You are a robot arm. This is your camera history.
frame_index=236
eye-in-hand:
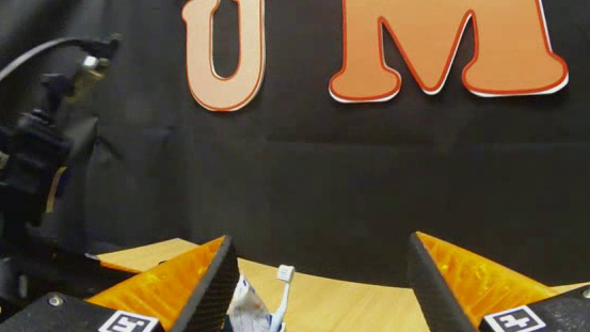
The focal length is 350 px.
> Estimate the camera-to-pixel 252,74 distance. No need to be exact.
~62 centimetres
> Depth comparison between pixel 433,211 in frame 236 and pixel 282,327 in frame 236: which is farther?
pixel 433,211 in frame 236
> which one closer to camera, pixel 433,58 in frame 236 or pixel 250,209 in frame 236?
pixel 433,58 in frame 236
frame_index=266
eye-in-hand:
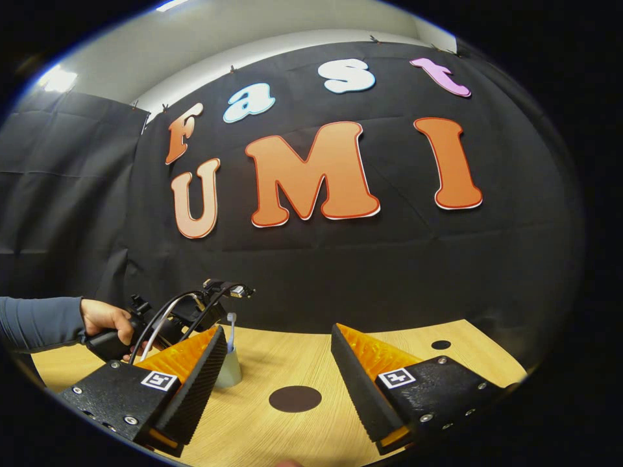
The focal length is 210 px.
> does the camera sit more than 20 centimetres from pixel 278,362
yes
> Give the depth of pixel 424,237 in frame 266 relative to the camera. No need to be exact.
~46 centimetres
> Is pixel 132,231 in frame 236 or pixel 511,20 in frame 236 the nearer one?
pixel 511,20 in frame 236
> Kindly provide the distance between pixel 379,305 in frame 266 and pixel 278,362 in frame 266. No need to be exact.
~30 centimetres
